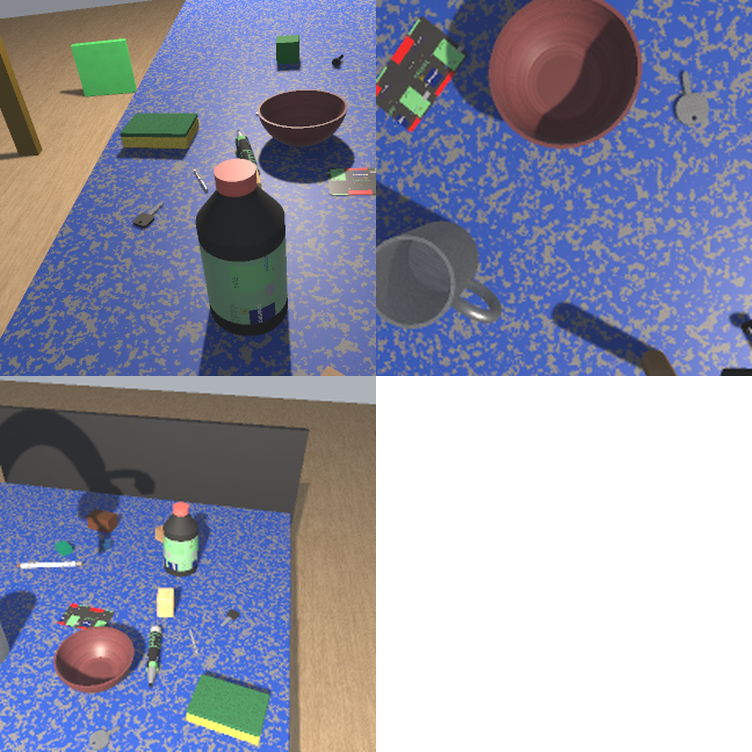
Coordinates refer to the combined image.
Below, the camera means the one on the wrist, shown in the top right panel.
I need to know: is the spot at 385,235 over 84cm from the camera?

no

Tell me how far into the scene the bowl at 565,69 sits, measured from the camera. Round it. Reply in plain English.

Roughly 40cm.

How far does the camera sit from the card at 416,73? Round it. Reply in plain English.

Roughly 40cm from the viewpoint.

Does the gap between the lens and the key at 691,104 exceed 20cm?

yes

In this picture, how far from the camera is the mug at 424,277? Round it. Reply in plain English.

Roughly 40cm.

